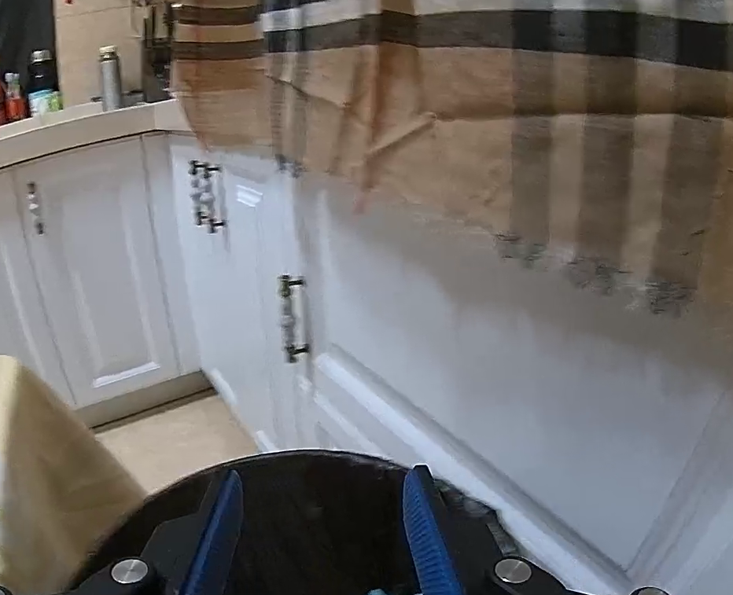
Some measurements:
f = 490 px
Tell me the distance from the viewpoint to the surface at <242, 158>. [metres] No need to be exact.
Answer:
around 0.66 m
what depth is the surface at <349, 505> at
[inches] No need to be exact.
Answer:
around 13 in
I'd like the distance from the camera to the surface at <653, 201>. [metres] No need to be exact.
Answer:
around 0.18 m
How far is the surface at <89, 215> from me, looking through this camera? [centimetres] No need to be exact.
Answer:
around 95 cm
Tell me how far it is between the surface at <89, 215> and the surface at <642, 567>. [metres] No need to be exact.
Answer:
around 1.13 m
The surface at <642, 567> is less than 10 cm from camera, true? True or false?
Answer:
false
